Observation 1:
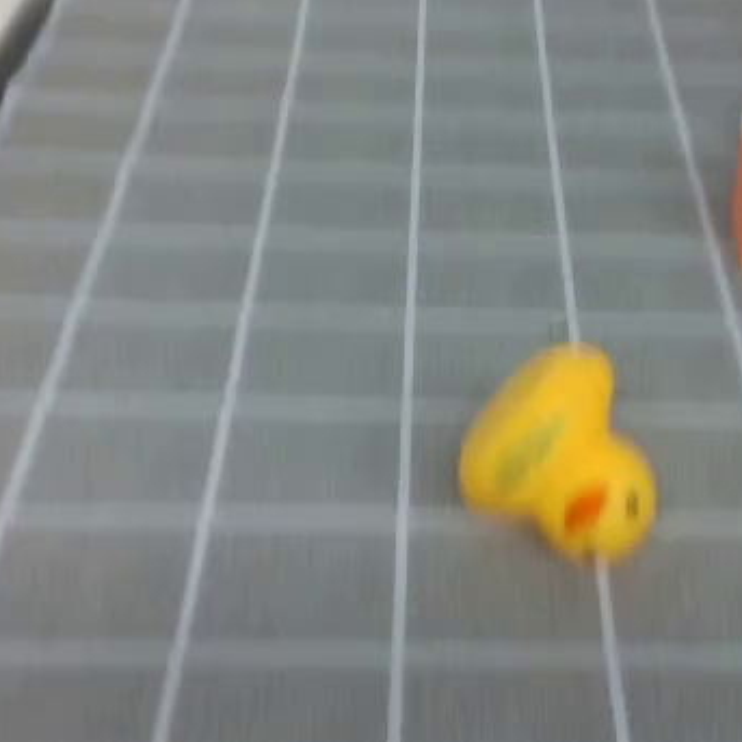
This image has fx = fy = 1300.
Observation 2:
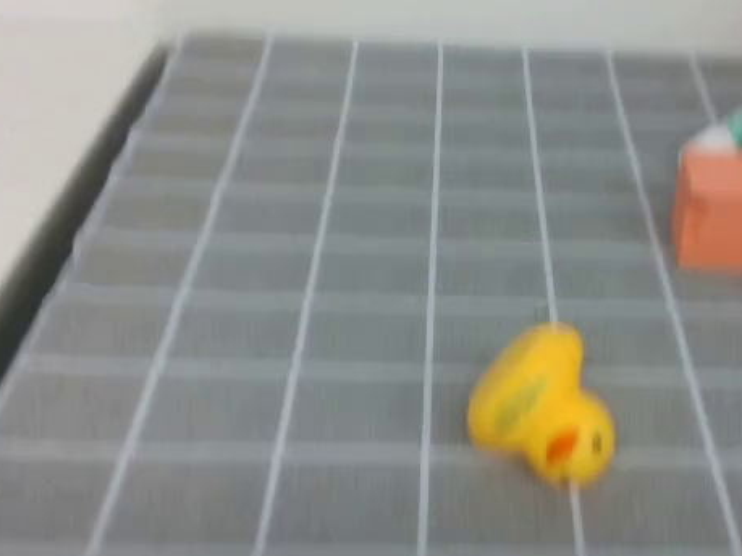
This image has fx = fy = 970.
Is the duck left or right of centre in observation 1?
right
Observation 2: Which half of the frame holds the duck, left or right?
right
